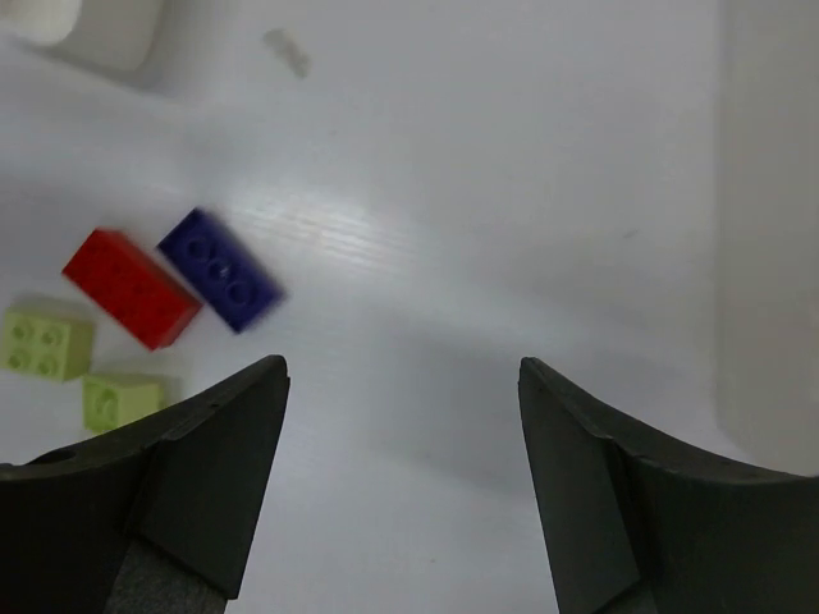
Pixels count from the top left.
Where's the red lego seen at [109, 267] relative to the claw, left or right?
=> Left.
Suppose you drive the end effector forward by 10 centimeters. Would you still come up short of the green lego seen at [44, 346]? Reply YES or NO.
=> NO.
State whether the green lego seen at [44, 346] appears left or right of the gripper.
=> Left.
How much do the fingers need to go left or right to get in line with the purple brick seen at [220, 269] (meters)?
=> 0.100 meters left.
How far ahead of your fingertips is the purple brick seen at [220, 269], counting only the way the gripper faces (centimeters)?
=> 10.2 centimeters.
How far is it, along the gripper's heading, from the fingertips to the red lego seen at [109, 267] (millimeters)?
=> 96 millimeters.
